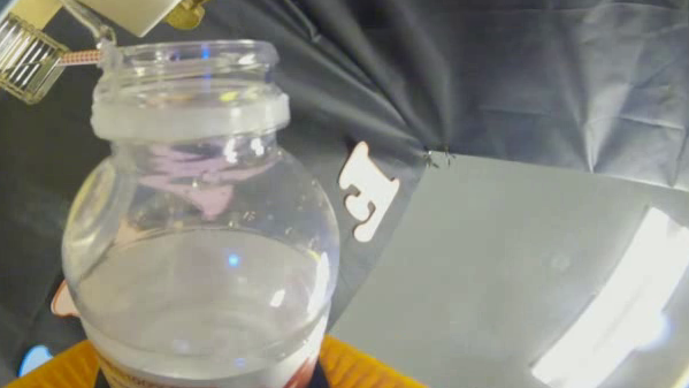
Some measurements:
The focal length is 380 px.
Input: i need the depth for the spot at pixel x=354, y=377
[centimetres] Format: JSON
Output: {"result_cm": 10.4}
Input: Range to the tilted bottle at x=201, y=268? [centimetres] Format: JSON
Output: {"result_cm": 7.0}
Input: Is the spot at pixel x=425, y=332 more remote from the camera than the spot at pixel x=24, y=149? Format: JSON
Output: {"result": true}
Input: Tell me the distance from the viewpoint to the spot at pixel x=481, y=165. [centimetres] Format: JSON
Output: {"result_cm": 160.6}
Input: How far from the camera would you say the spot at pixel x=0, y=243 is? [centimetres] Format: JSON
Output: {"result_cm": 52.5}
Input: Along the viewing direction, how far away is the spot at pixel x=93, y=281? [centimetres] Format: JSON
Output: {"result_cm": 6.6}
